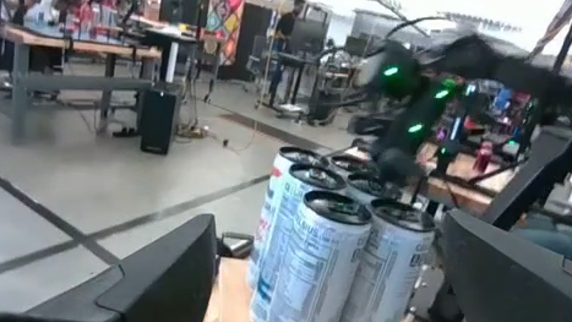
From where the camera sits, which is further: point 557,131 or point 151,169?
point 151,169

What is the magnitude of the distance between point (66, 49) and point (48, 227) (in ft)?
5.20

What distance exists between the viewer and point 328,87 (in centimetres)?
551.6

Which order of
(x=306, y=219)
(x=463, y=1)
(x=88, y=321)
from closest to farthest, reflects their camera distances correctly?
(x=88, y=321) < (x=306, y=219) < (x=463, y=1)

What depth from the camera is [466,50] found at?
53.2 cm

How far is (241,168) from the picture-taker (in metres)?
3.85

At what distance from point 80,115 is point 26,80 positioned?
1.07 metres

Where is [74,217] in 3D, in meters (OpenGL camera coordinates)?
(-1.245, -0.332, -2.334)

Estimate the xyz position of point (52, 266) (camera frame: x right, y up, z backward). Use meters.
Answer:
(-1.114, -0.502, -1.887)

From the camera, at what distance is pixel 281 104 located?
18.785 ft

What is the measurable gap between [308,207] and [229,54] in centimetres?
554.7

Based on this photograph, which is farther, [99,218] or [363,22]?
[363,22]

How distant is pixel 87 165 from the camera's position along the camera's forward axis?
307.3cm

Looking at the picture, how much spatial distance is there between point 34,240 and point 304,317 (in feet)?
7.22

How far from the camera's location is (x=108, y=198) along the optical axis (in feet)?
8.68

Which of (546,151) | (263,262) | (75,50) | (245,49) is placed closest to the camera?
(263,262)

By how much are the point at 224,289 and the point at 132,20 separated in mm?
3987

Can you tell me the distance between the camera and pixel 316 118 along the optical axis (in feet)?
18.68

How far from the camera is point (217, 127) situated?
4895 millimetres

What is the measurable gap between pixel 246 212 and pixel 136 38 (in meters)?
2.13

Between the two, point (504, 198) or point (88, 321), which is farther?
point (504, 198)

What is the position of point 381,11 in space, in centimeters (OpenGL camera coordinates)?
(119.4, 186.4, -494.0)

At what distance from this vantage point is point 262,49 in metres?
5.51
